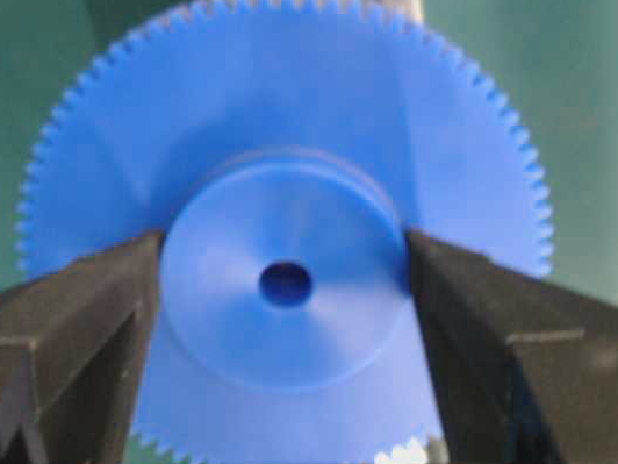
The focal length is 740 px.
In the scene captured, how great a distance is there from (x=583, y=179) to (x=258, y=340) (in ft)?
0.478

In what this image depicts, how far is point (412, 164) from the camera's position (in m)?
0.161

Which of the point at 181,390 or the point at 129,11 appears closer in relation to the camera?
the point at 181,390

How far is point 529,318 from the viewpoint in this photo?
10.3 cm

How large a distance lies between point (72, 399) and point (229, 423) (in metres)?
0.055

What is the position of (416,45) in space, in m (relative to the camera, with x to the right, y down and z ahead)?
(0.022, -0.039, 0.153)

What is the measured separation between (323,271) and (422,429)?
5.3 centimetres

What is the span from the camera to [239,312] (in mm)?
157

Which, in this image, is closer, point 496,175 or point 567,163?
point 496,175

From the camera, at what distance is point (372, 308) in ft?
0.513

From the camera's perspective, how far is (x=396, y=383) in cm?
17.2

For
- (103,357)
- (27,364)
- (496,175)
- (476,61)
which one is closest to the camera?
(27,364)

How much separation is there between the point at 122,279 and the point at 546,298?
7.5 centimetres

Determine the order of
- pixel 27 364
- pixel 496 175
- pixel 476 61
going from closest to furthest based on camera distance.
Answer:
pixel 27 364 < pixel 496 175 < pixel 476 61

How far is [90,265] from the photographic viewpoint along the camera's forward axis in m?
0.139

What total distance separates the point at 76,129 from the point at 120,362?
52 mm

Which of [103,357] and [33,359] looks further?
[103,357]

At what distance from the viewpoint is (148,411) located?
176 mm

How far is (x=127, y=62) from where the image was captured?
151 mm

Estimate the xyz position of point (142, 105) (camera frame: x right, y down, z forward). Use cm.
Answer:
(-3.5, -2.7, 15.5)

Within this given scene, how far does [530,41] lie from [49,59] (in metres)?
0.158

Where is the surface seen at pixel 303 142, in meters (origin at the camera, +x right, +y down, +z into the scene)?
(-0.001, -0.019, 0.158)

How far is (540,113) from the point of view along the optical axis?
24.4cm
